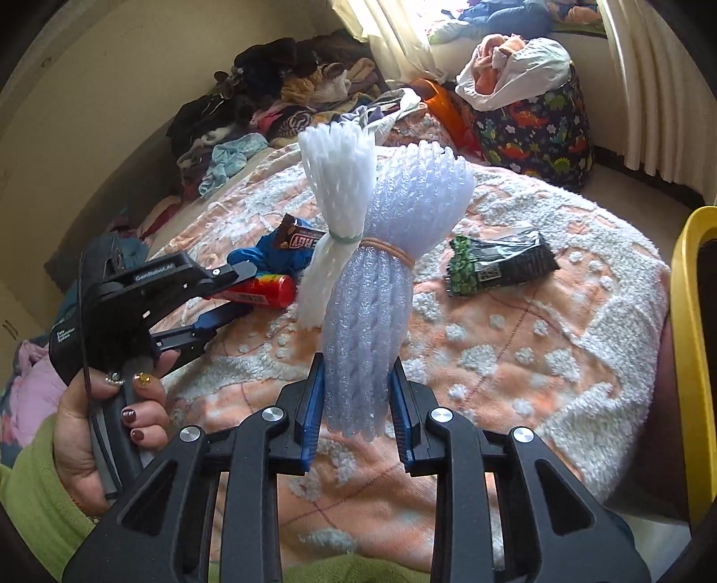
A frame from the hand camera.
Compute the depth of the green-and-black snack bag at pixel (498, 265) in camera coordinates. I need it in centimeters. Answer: 14.8 cm
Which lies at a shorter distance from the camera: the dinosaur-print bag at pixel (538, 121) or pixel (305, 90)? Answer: The dinosaur-print bag at pixel (538, 121)
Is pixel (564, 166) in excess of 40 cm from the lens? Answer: Yes
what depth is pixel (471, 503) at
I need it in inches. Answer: 1.7 in
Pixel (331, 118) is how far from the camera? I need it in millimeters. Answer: 1345 mm
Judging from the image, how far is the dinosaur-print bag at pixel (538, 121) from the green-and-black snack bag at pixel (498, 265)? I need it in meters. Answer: 0.912 m
